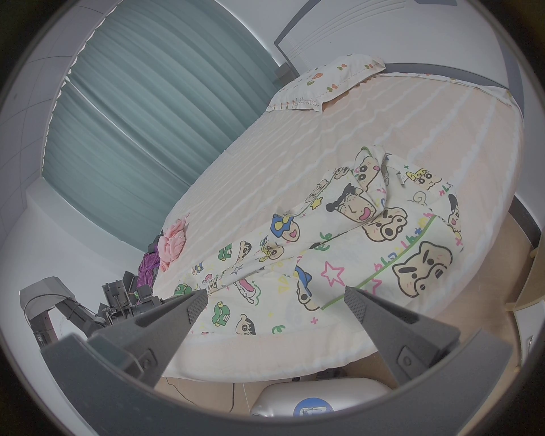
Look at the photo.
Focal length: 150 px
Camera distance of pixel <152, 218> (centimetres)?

173.9

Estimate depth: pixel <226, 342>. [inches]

7.5

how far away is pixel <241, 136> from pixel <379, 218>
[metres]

1.240

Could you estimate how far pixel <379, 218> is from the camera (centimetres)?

13.3

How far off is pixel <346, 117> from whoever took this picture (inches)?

12.6

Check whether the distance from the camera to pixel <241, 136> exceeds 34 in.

yes

